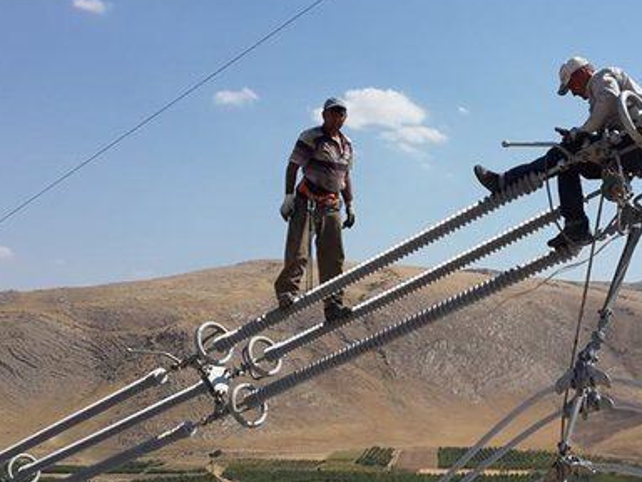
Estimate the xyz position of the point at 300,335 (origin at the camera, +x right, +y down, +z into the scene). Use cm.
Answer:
(-14, 63, 651)

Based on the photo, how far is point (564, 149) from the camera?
17.8 feet

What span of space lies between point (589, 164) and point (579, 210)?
0.27 m

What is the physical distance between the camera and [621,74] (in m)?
5.32

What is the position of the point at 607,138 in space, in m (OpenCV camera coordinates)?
(1.58, -0.57, 5.22)

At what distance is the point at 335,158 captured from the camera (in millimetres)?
7845

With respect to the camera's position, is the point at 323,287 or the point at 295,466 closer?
the point at 323,287

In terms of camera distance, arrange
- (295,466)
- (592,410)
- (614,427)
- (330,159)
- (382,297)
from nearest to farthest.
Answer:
(592,410)
(382,297)
(330,159)
(295,466)
(614,427)

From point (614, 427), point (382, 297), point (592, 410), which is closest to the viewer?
point (592, 410)

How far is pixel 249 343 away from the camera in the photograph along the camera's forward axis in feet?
23.6

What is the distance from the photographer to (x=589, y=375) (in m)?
5.01

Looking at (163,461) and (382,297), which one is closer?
(382,297)

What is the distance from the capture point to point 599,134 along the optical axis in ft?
17.6

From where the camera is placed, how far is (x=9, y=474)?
7.88m

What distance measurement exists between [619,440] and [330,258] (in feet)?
232

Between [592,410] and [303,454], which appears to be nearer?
[592,410]

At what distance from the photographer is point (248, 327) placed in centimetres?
686

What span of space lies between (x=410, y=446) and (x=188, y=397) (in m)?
69.3

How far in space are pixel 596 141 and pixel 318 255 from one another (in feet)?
10.4

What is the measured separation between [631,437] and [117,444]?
3915 cm

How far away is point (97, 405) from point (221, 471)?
58404 mm

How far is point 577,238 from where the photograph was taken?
5511mm

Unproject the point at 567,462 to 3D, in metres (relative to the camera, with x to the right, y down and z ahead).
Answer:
(1.35, 1.22, 5.22)
